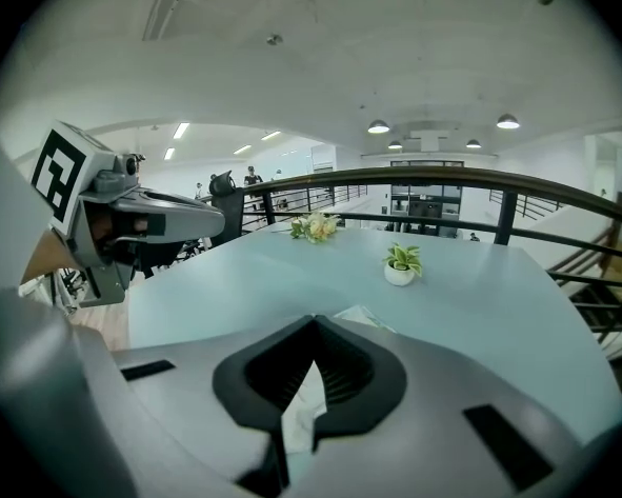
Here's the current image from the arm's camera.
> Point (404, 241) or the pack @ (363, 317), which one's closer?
the pack @ (363, 317)
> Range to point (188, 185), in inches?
around 180.9 inches
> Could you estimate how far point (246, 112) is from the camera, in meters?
around 2.117 meters
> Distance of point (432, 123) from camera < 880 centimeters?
yes
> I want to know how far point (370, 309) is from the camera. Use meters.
around 0.258 meters
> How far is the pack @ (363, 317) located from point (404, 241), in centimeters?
around 40.2 centimeters
